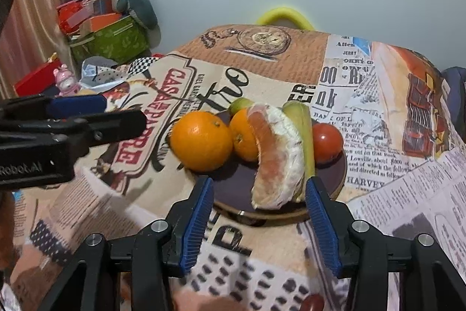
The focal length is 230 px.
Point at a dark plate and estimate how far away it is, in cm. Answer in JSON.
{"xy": [235, 185], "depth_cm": 24.2}
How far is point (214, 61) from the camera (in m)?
0.478
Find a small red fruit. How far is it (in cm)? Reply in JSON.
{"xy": [312, 308], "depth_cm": 14.3}
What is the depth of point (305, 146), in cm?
22.0
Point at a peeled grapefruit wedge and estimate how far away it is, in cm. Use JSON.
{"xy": [280, 163], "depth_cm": 19.5}
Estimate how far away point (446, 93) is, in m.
0.421
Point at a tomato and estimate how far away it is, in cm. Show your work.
Position in the image: (327, 141)
Edges: (327, 123), (330, 162)
Span in the image = sqrt((330 - 327)**2 + (162 - 123)**2) = 39 px
True span ~ 4.4 cm
Distance from the camera = focal length * true span / span in the image = 230 * 4.4 / 39 = 25.9 cm
